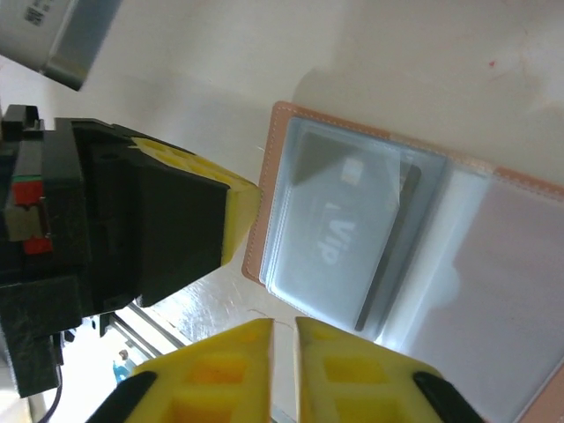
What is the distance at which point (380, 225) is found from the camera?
14.8 centimetres

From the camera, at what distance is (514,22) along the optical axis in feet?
0.39

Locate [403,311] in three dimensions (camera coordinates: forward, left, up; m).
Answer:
(0.155, -0.055, -0.045)

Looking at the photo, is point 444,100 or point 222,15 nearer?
point 444,100

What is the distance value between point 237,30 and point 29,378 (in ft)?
0.56

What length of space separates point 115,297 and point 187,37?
0.15 metres

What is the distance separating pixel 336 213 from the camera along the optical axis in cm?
15.8

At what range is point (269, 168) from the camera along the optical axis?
7.20 inches

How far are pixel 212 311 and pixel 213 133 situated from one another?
125 millimetres

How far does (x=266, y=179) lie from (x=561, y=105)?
0.412 ft

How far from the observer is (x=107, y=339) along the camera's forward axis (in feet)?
1.14

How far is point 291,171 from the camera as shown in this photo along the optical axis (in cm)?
16.8

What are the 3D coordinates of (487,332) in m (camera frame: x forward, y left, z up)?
(0.141, -0.085, -0.050)

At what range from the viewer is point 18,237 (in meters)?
0.09

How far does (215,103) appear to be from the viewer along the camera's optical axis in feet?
0.65

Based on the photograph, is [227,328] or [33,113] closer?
[33,113]

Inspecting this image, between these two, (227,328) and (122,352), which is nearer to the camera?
(227,328)
